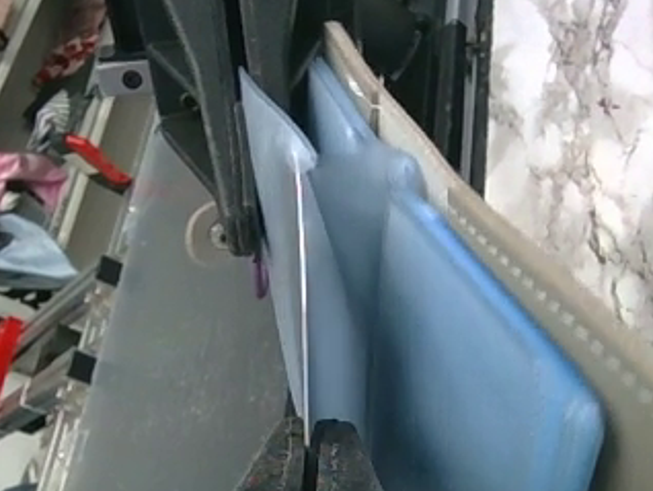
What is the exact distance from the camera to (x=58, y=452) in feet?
2.679

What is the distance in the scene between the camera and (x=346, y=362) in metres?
0.138

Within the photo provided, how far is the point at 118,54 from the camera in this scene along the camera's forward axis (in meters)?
0.248

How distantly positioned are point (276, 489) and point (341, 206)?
0.179ft

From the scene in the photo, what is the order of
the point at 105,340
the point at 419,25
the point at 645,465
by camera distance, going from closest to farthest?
the point at 645,465, the point at 419,25, the point at 105,340

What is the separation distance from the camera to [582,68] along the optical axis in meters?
0.403

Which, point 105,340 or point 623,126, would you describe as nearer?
point 623,126

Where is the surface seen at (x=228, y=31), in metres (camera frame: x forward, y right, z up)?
(0.193, -0.022, 0.049)

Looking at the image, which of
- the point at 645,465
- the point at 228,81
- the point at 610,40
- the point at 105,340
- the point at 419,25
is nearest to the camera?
the point at 645,465

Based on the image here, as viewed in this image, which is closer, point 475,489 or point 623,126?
point 475,489

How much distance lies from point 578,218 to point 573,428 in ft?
0.937

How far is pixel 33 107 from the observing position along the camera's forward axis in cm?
271.1

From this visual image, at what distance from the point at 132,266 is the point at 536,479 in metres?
0.818

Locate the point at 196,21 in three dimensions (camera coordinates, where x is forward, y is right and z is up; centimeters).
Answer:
(19.1, -3.0, 5.0)

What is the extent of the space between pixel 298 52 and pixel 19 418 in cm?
87.0

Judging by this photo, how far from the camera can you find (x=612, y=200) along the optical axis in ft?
1.132

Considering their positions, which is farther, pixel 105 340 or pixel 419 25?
pixel 105 340

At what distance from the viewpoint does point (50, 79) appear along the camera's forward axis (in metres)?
2.914

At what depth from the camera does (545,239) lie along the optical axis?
369 mm

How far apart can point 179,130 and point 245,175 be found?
0.062 metres

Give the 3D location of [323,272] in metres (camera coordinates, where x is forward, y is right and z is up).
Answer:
(0.139, 0.000, -0.005)

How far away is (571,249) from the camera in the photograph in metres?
0.351

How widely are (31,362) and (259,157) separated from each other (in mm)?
940
